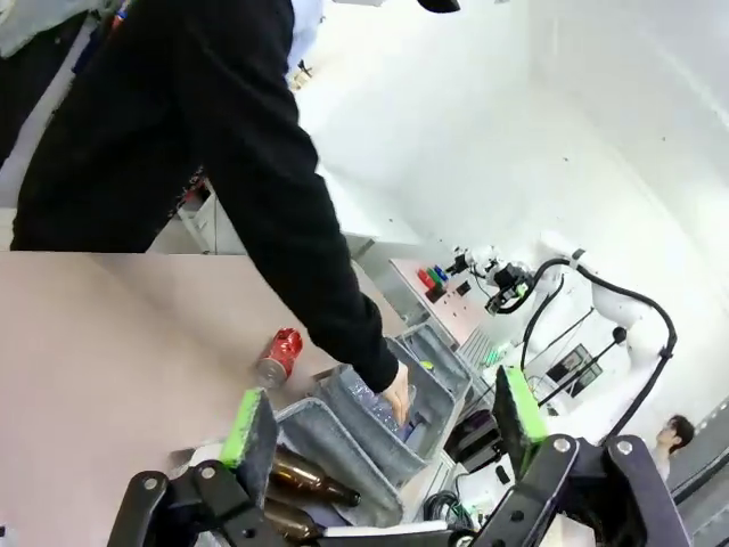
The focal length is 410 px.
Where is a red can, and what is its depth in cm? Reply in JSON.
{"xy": [277, 361], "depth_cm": 60.8}
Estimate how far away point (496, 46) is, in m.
2.613
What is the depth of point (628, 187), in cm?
302.2
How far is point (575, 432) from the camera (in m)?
0.851
